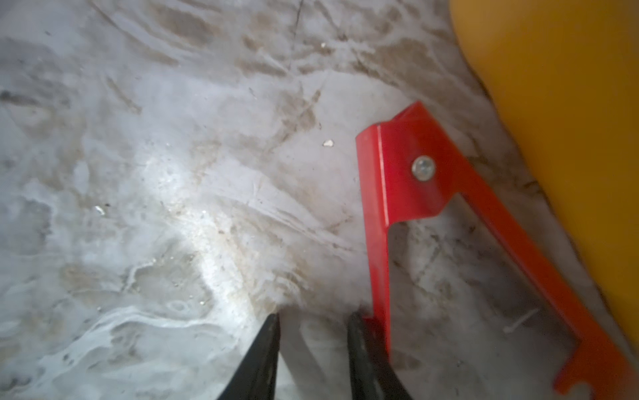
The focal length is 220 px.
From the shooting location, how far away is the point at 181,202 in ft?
0.307

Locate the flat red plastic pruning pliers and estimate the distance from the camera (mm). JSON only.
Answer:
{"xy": [408, 180], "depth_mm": 66}

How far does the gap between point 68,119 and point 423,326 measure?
0.557ft

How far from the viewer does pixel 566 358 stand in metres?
0.097

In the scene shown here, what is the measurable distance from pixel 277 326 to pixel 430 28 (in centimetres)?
12.6

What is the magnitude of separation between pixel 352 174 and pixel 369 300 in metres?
0.051

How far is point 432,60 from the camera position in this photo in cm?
9.0

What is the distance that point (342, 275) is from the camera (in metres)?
0.095

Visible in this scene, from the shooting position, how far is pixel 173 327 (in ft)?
0.318

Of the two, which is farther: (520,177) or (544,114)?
(520,177)

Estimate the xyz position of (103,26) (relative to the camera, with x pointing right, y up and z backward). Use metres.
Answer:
(-0.085, 0.064, -0.090)

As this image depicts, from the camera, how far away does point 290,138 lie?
0.092 metres

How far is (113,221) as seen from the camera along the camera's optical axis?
0.094 metres

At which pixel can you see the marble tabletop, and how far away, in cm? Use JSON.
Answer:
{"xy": [173, 172], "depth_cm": 9.3}

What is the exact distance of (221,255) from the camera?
9.5 centimetres

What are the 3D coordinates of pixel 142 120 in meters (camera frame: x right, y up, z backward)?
(-0.071, 0.030, -0.092)

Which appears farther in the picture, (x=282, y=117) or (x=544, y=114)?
(x=282, y=117)

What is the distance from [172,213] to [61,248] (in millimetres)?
50

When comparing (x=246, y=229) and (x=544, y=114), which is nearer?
(x=544, y=114)
